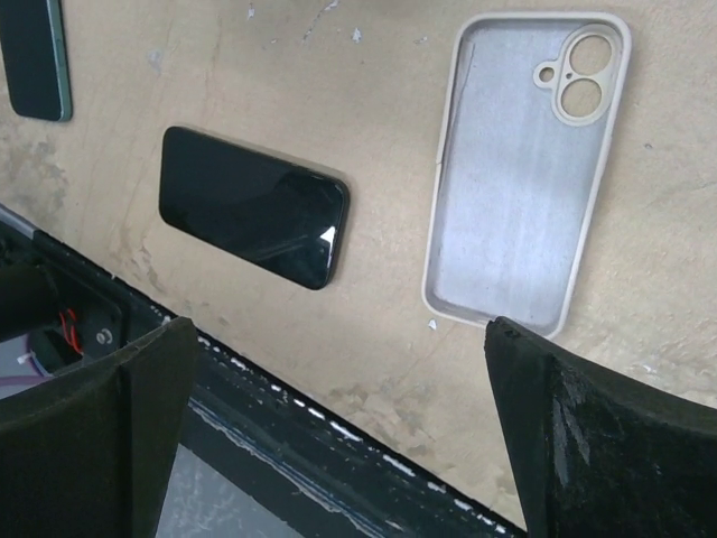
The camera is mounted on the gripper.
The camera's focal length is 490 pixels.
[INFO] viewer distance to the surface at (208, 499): 0.416 metres
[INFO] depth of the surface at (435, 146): 0.258 metres
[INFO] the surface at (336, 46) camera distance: 0.266 metres
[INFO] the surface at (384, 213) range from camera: 0.280 metres
